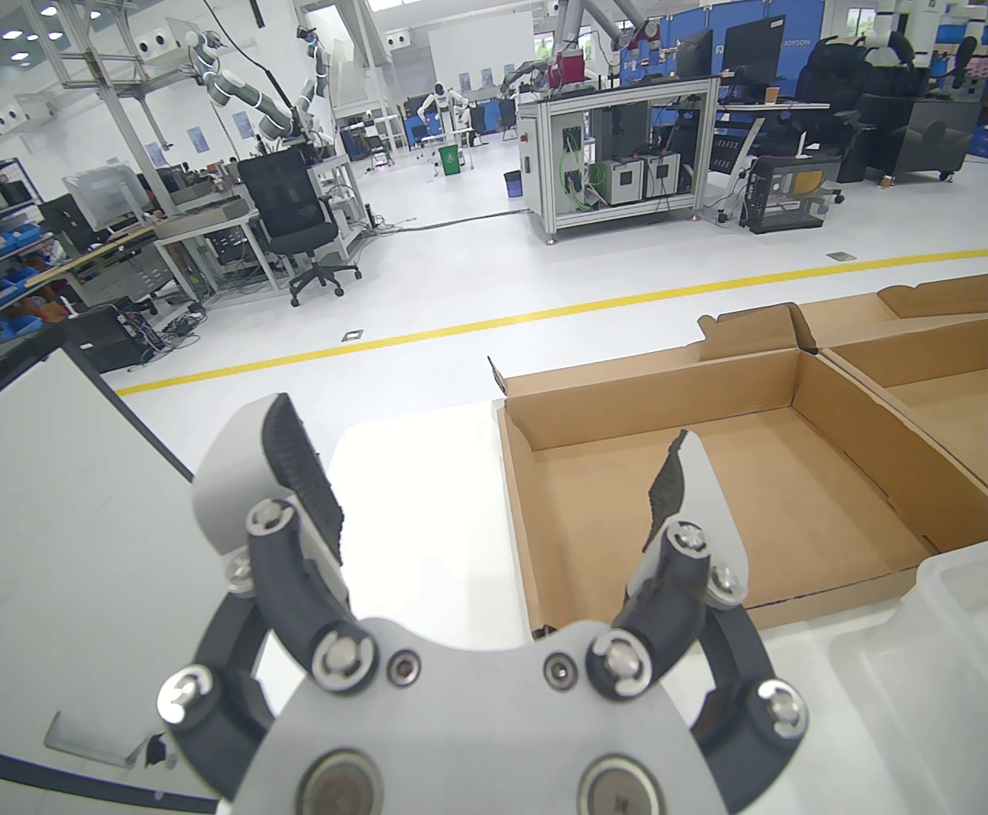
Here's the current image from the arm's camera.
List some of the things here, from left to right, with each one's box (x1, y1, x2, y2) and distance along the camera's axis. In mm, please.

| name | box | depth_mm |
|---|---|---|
| black office chair | [239, 148, 362, 306] | 2751 |
| whiteboard | [428, 11, 535, 91] | 4813 |
| green trash bin | [438, 144, 461, 176] | 5474 |
| black office chair | [469, 103, 486, 147] | 5546 |
| open cardboard box | [496, 304, 988, 630] | 298 |
| black computer monitor | [675, 29, 713, 79] | 2476 |
| black computer monitor | [722, 15, 786, 86] | 2140 |
| black office chair | [761, 37, 872, 183] | 2175 |

